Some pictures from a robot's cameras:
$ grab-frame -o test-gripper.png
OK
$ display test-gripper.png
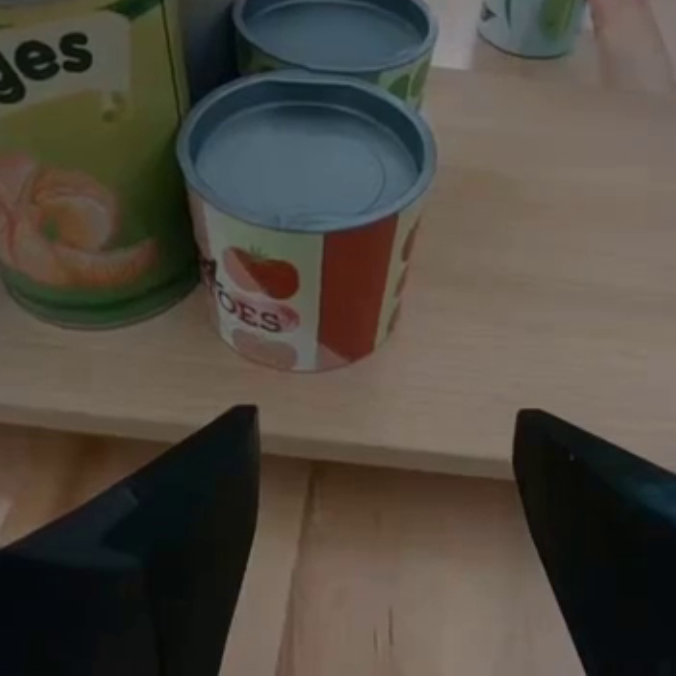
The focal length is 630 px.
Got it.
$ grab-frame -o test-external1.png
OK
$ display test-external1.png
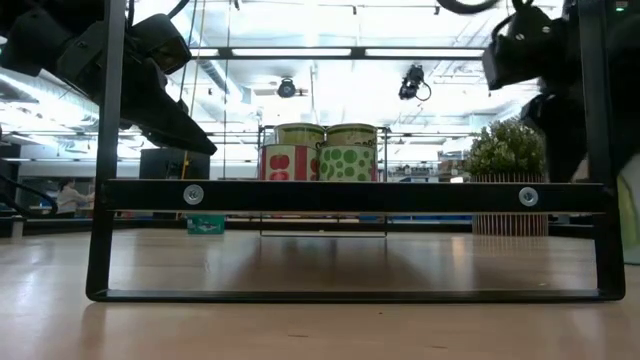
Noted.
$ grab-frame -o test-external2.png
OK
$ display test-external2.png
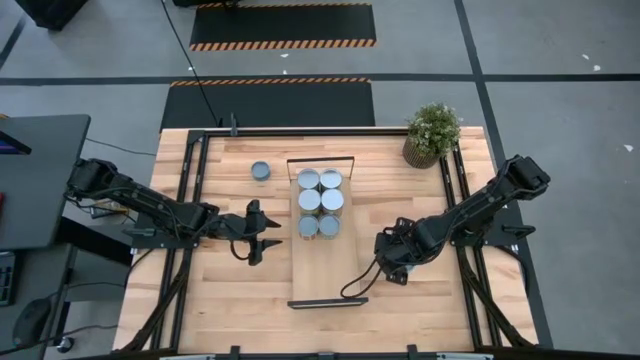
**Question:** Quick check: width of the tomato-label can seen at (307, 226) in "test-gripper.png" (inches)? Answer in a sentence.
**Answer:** The width across the tomato-label can seen at (307, 226) in "test-gripper.png" works out to 2.3 inches.

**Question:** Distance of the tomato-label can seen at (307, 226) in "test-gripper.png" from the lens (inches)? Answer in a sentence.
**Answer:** Along the camera's viewing axis, the tomato-label can seen at (307, 226) in "test-gripper.png" is 5.7 inches out.

